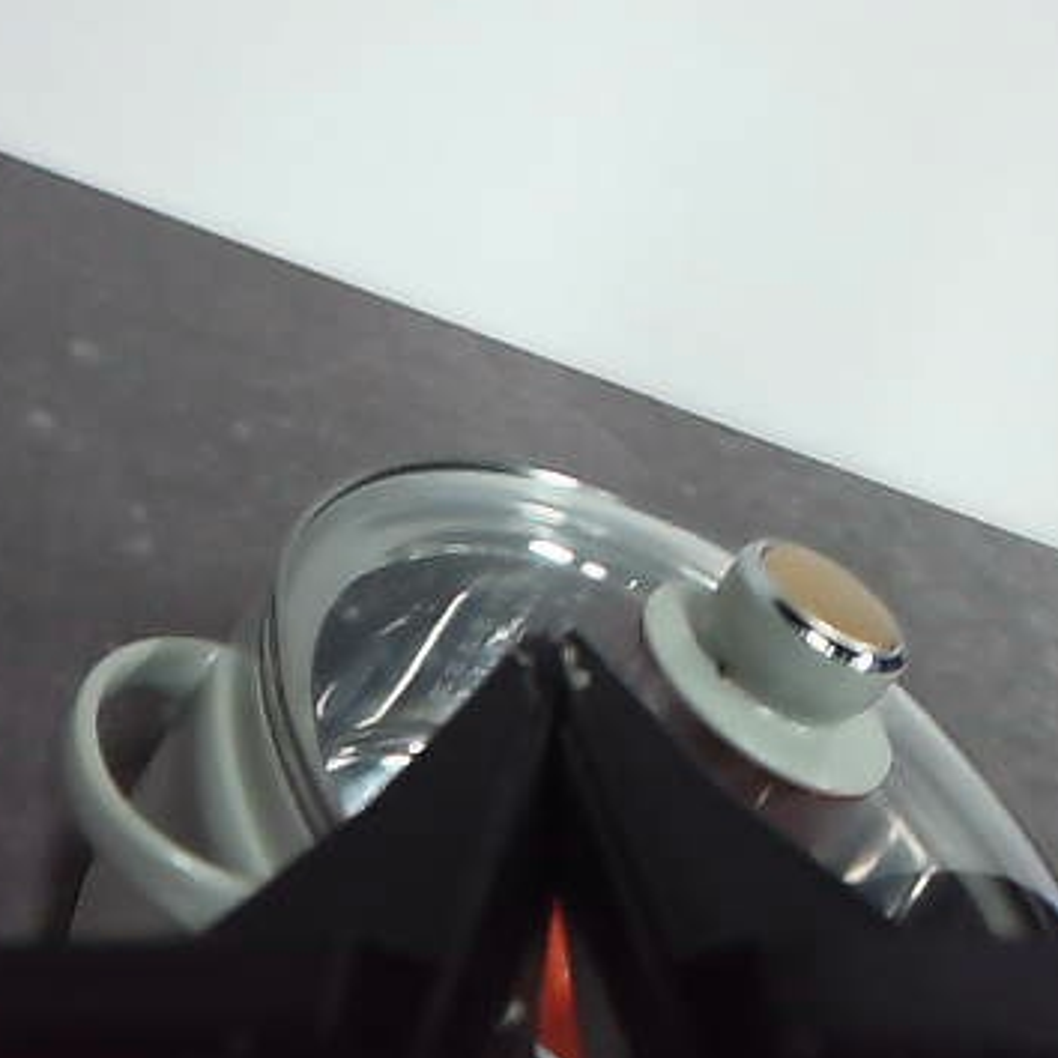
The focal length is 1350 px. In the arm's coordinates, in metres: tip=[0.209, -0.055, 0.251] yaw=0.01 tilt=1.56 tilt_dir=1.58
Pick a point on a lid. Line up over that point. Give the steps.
Lid: pixel (470, 644)
Going straight down, the gripper lands: below the image
Gap right in the image ≈ 0.045 m
Gap up in the image ≈ 0.241 m
Image right, in the arm's axes = (cos(yaw), sin(yaw)) = (cos(0.01), sin(0.01)) = (1.000, 0.010)
Image up, in the arm's axes = (-sin(yaw), cos(yaw)) = (-0.010, 1.000)
Move = gap right · image right + gap up · image up = 0.045 · (1.000, 0.010) + 0.241 · (-0.010, 1.000) = (0.043, 0.241) m
New position = tip + move = (0.209, -0.055) + (0.043, 0.241) = (0.252, 0.186) m
Distance to move = √(0.043² + 0.241²) = 0.245 m
Lined up to begin with (within 0.02 m)? 0.245 ≥ 0.02, so no
